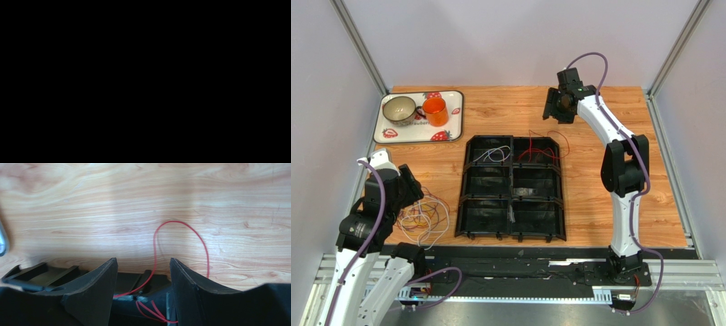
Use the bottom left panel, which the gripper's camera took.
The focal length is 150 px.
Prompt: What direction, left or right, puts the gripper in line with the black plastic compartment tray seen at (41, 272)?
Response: The black plastic compartment tray seen at (41, 272)? left.

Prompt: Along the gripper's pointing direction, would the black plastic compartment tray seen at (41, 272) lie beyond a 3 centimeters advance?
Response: yep

